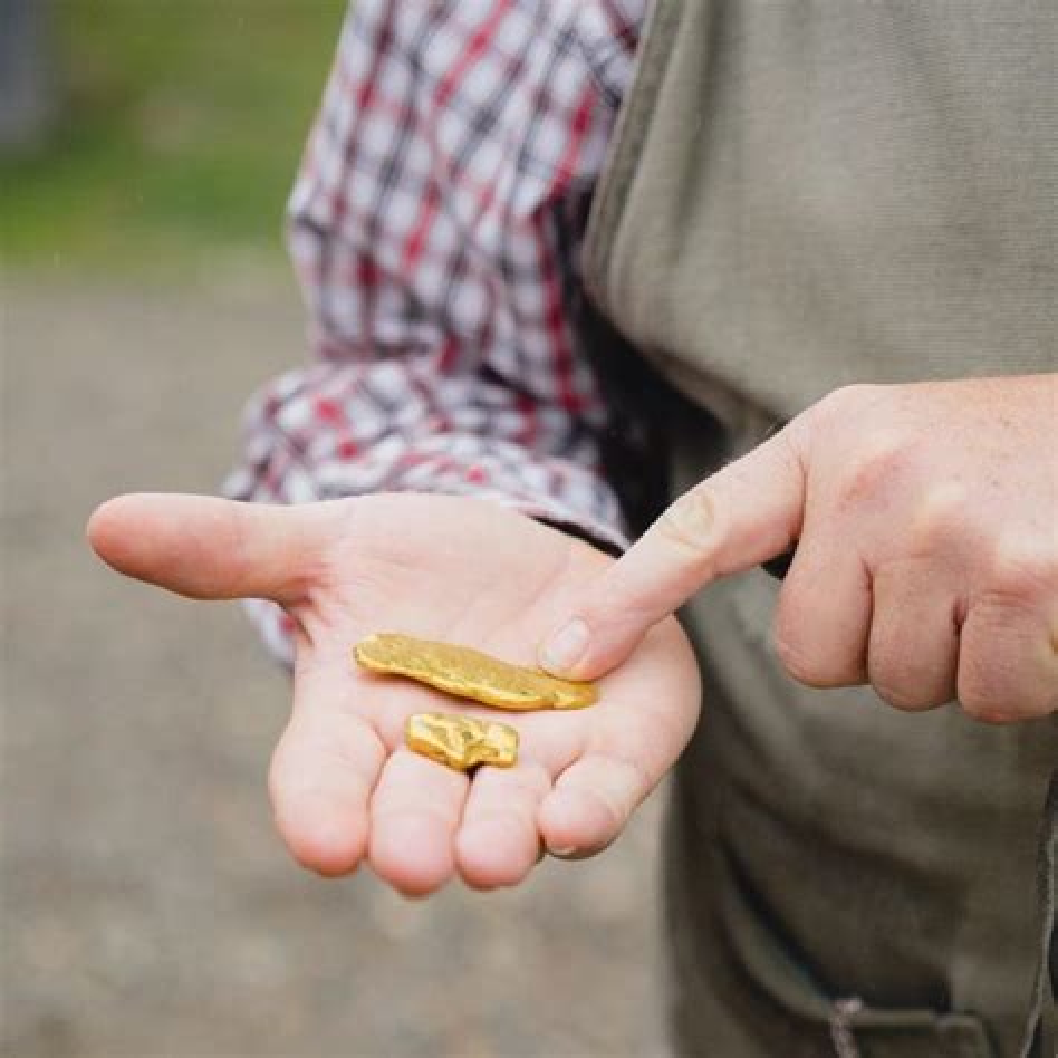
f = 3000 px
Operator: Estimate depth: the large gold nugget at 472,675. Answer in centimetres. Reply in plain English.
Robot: 66.3 cm from the camera.
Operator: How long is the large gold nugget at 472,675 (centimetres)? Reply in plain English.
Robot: I make the large gold nugget at 472,675 about 5.4 cm.
